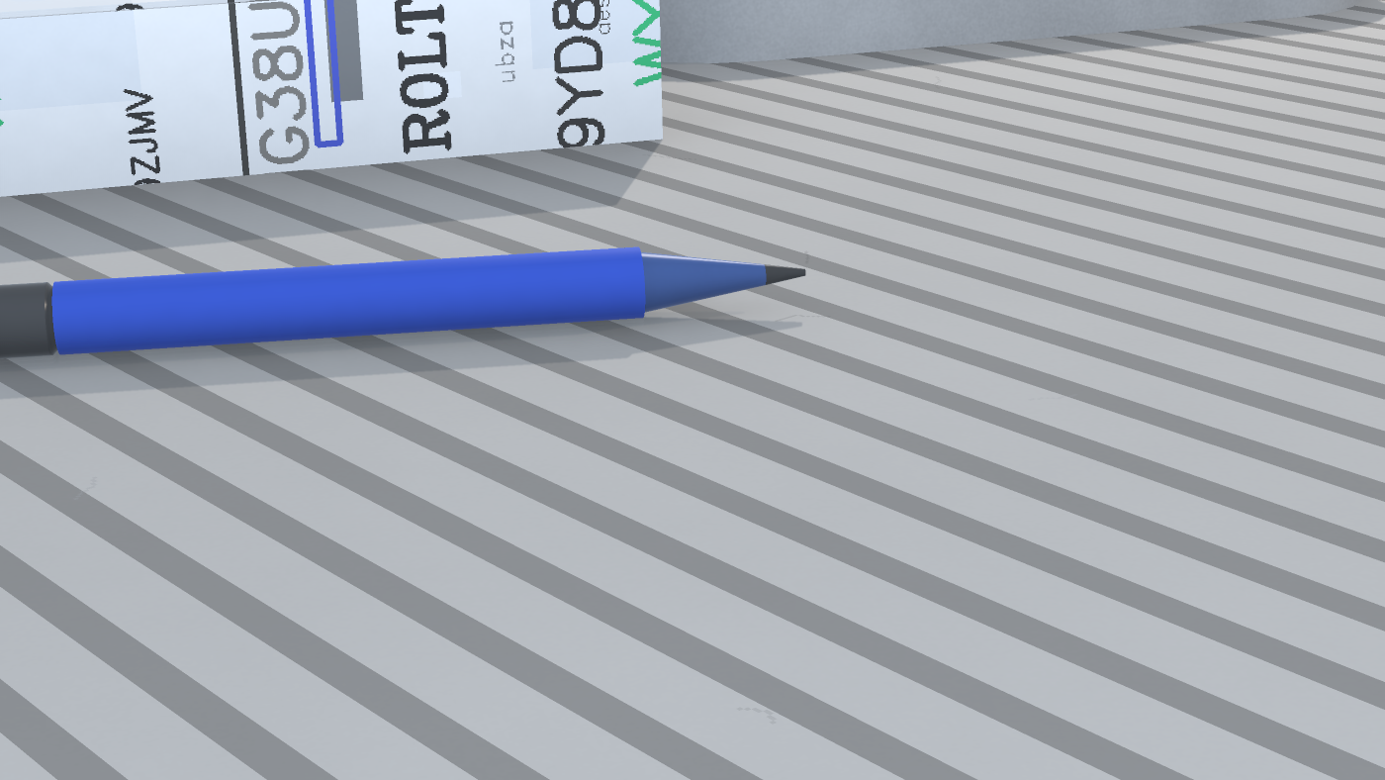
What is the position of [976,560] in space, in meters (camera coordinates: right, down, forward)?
(0.031, 0.018, 0.256)

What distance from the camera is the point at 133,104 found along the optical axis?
1.348ft

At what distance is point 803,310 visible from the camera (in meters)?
0.34

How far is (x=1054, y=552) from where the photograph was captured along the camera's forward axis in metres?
0.26

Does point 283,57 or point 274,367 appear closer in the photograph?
point 274,367

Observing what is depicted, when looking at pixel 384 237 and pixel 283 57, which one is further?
pixel 283 57

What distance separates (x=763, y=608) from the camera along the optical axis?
246 millimetres

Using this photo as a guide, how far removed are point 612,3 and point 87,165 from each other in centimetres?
9.7

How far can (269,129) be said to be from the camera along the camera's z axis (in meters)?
0.42

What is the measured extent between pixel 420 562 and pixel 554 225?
0.14 m

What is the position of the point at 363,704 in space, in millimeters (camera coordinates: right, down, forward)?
(-31, 30, 227)

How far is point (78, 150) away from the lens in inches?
16.17

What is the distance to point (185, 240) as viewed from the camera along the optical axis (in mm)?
382

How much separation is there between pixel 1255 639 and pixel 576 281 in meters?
0.13

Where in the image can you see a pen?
[360,299]

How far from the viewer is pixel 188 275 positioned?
32.8 cm

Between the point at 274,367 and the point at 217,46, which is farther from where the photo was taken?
the point at 217,46

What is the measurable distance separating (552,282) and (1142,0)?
238 mm
